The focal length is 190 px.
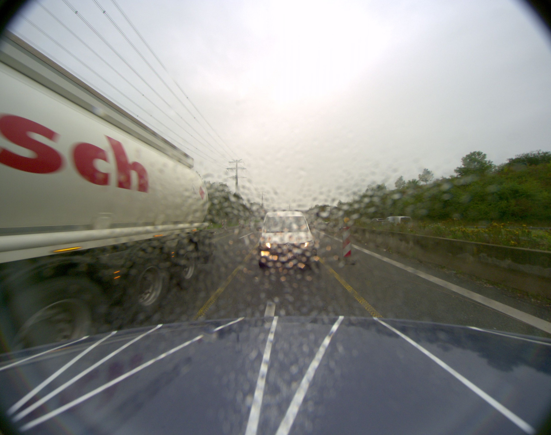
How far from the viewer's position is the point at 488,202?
38895 mm

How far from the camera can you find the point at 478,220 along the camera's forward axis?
1535 inches

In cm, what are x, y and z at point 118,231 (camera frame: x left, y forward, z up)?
(225, 274, -17)

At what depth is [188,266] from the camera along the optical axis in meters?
4.57

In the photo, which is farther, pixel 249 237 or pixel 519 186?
pixel 519 186

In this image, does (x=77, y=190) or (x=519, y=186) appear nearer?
(x=77, y=190)

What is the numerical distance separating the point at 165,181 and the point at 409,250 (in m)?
8.01

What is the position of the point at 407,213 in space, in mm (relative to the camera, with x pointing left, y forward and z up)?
(-34963, 51669, 1626)

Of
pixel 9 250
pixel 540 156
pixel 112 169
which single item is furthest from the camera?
pixel 540 156

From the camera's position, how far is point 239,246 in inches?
448

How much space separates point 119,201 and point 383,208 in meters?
69.7

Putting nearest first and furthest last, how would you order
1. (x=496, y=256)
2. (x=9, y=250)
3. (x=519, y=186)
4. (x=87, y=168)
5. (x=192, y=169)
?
(x=9, y=250)
(x=87, y=168)
(x=496, y=256)
(x=192, y=169)
(x=519, y=186)

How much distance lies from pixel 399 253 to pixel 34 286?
9.08 m

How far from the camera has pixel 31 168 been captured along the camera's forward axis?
170cm

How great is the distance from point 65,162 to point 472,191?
64357mm

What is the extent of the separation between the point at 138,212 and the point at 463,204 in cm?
5842

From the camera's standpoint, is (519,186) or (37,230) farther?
(519,186)

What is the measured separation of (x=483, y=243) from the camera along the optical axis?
4.64 m

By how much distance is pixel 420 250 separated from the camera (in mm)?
6444

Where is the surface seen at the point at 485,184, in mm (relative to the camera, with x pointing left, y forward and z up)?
(-48887, 45364, 8185)

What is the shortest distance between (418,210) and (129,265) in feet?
197

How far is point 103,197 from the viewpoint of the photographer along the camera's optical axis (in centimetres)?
238

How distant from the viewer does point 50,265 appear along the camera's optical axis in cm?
182
